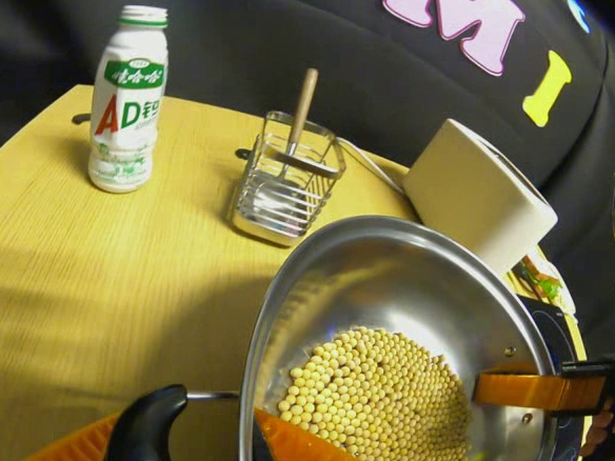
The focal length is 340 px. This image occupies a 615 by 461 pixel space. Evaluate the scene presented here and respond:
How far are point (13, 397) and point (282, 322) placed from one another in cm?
17.1

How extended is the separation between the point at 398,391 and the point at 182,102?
1.776 feet

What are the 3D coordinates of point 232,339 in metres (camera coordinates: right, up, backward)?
(-0.051, -0.089, -0.229)

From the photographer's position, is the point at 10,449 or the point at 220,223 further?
the point at 220,223

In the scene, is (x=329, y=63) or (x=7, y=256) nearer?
(x=7, y=256)

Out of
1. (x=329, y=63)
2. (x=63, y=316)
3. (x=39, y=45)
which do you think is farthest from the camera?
(x=329, y=63)

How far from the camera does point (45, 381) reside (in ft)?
0.454

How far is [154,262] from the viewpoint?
247mm

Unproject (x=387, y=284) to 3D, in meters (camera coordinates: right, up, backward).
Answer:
(0.062, -0.044, -0.251)

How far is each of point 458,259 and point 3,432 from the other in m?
0.343

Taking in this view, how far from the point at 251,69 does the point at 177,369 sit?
0.604m

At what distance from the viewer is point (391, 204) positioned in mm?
521

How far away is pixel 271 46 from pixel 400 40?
0.276 meters

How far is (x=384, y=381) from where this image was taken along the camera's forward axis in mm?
217

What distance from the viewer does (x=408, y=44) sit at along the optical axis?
592mm

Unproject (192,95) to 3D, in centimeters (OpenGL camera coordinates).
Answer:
(-20.2, 30.5, -59.1)

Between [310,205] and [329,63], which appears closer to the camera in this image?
[310,205]

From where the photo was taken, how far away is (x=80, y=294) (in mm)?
195

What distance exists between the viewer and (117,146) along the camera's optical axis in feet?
0.816

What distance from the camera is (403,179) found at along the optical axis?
0.588 m

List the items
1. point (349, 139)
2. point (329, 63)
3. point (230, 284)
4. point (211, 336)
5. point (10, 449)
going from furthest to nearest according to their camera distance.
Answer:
1. point (349, 139)
2. point (329, 63)
3. point (230, 284)
4. point (211, 336)
5. point (10, 449)

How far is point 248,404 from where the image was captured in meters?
0.100

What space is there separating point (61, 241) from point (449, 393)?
350mm
